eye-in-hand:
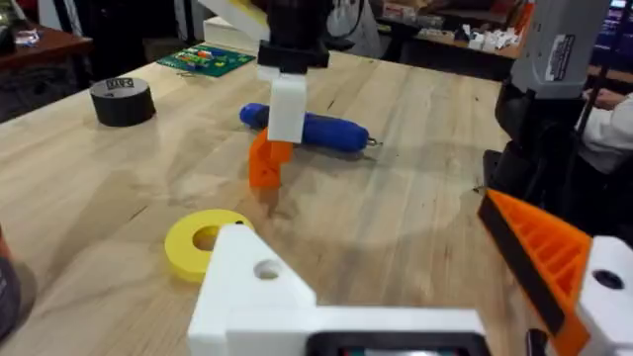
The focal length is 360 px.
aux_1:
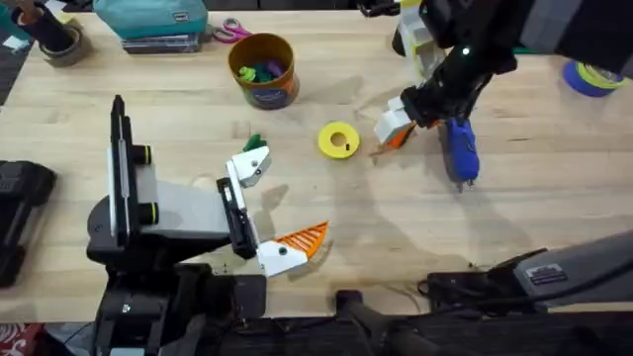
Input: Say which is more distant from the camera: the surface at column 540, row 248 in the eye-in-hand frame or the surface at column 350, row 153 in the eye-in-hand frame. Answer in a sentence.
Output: Of the surface at column 540, row 248 in the eye-in-hand frame and the surface at column 350, row 153 in the eye-in-hand frame, the one with the larger depth is the surface at column 350, row 153 in the eye-in-hand frame.
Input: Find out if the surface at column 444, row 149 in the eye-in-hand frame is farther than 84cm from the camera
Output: no
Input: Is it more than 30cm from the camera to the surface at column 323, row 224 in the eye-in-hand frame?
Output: yes
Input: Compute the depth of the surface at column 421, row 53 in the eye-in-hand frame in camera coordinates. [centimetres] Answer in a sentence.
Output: The depth of the surface at column 421, row 53 in the eye-in-hand frame is 179.7cm.
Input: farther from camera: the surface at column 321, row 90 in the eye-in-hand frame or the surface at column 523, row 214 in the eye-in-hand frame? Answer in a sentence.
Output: Comparing the surface at column 523, row 214 in the eye-in-hand frame and the surface at column 321, row 90 in the eye-in-hand frame, the more distant object is the surface at column 321, row 90 in the eye-in-hand frame.
